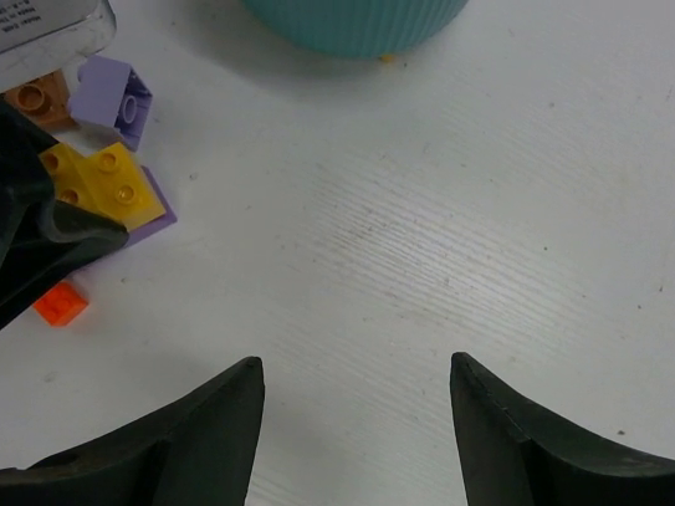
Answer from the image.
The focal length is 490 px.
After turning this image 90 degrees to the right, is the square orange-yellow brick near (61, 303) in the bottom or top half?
top

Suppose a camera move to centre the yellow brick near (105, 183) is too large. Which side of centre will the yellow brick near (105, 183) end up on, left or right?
right

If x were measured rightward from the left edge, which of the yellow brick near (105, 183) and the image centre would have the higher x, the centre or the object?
the centre

